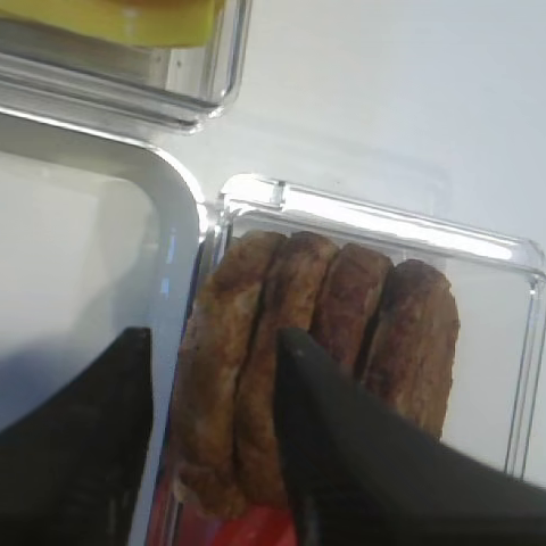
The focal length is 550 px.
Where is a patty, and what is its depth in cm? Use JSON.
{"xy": [213, 349], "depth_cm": 15.2}
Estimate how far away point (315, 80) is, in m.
0.237
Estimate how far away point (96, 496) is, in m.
0.071
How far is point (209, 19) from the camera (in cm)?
16.1
